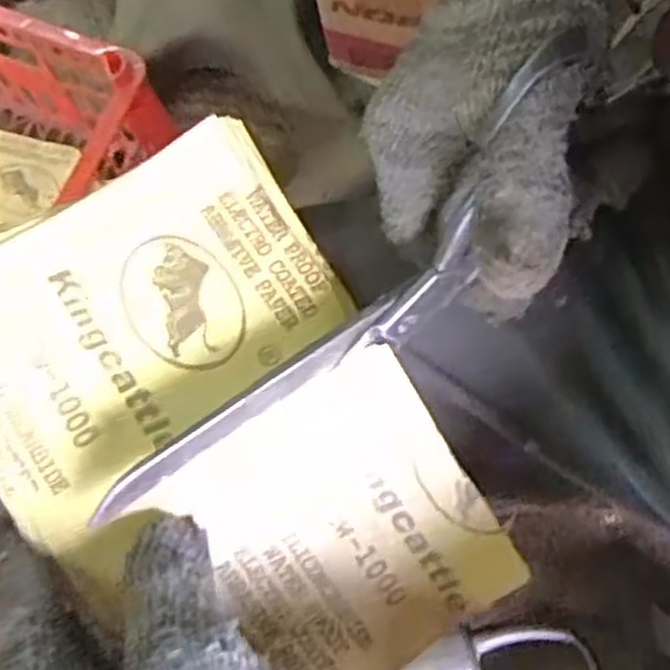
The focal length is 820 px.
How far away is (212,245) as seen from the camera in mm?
333

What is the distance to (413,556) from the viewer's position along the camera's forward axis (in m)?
0.317

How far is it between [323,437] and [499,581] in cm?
9.2

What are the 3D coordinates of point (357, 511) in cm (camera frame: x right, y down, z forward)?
(0.9, 6.9, 31.7)

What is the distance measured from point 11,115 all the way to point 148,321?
18.16 inches

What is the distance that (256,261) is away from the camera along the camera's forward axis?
1.075 ft

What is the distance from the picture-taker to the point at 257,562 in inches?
12.16

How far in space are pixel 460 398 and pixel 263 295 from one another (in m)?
0.092

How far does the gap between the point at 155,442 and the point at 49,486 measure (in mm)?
40

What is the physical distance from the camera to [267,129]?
0.722 metres

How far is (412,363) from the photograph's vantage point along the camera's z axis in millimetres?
328

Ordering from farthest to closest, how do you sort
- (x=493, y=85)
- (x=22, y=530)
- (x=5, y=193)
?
(x=5, y=193) > (x=22, y=530) > (x=493, y=85)

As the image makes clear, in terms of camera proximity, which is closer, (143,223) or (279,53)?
(143,223)

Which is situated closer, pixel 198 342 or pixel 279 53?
pixel 198 342

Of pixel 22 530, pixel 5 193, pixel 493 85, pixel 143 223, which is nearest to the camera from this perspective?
pixel 493 85

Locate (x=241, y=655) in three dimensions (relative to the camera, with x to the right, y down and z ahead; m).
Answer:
(-0.028, 0.096, 0.244)

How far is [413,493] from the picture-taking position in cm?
31.7

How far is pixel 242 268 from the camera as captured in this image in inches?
12.89

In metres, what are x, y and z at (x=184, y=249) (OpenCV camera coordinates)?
(-0.059, -0.034, 0.332)

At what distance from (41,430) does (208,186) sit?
0.378 ft

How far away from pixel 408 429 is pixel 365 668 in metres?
0.094

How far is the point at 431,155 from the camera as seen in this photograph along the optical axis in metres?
0.296

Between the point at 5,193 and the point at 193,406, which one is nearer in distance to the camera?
the point at 193,406
